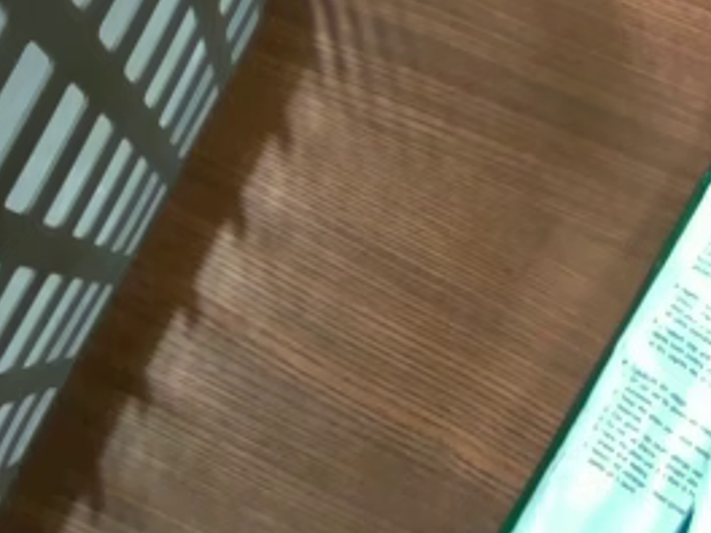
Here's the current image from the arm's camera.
Q: Checking: how far is the surface at 682,39 from the surface at 149,477?
(A) 0.382 metres
(B) 0.265 metres
A: (B) 0.265 metres
Q: What's the camera's distance to the surface at 74,526?
(A) 0.683 metres
(B) 0.324 metres
A: (B) 0.324 metres
Q: Give the depth of the surface at 149,477 relative to the camera.
(A) 0.148 metres
(B) 0.325 metres
(C) 0.067 metres
(D) 0.031 metres
A: (B) 0.325 metres
Q: distance from the surface at 208,491 to the surface at 224,240?
(A) 0.011 metres
(B) 0.092 metres
(C) 0.022 metres
(D) 0.045 metres
A: (B) 0.092 metres
Q: Estimate how far the surface at 335,405 lies from the surface at 337,240 in the physical scene.
(A) 0.034 metres
(B) 0.110 metres
(C) 0.061 metres
A: (C) 0.061 metres
